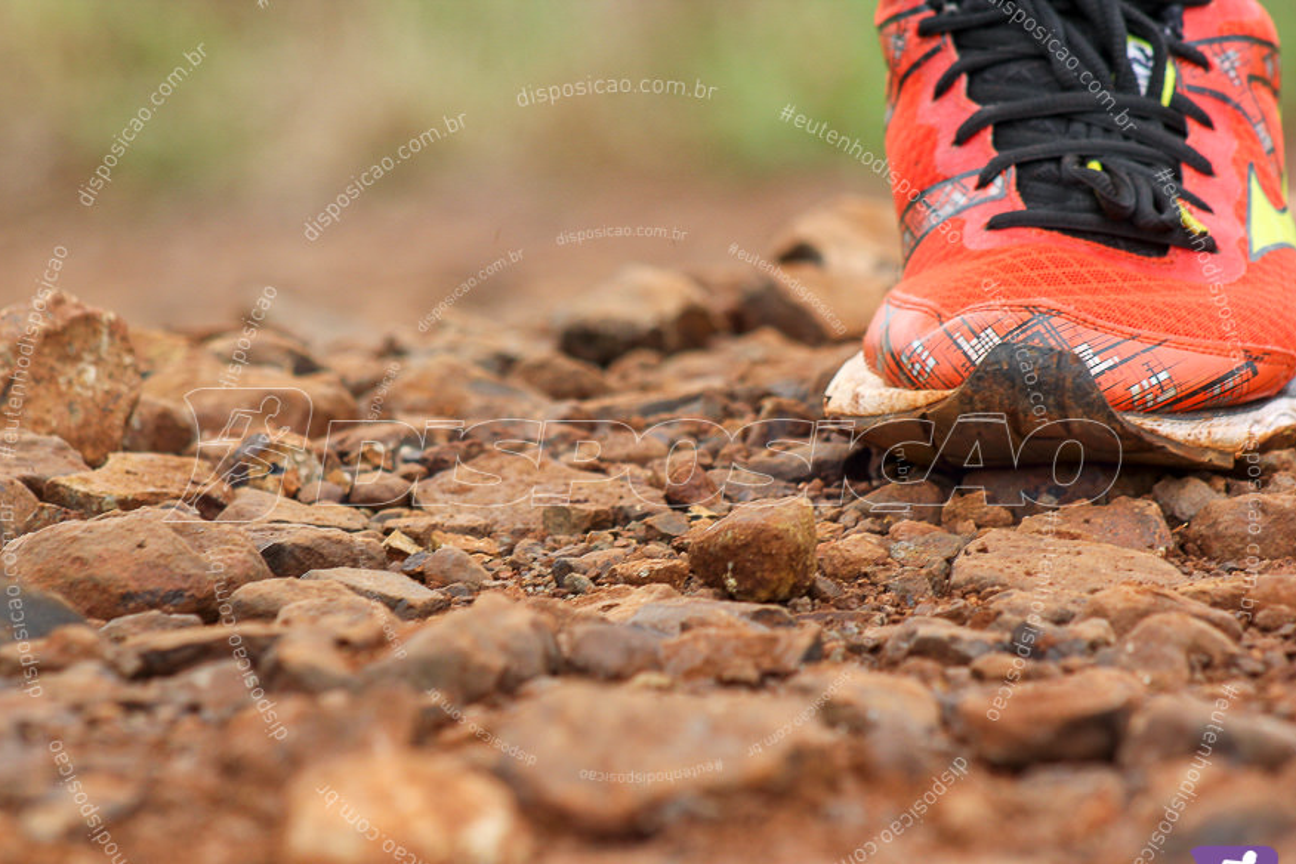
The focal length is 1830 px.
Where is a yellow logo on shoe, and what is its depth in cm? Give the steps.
Pixel: (1268, 219)
Edges: (1249, 166), (1277, 247)
Size in the image = √((1277 - 1249)² + (247 - 166)²) = 86 px
Physical size ≈ 2.3 cm
Distance = focal length · physical size / size in the image = 1830 · 2.3 / 86 = 48.9 cm
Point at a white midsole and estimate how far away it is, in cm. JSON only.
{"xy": [1178, 429], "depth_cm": 42.2}
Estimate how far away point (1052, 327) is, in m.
0.42
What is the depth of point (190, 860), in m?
0.27
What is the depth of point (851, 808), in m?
0.28
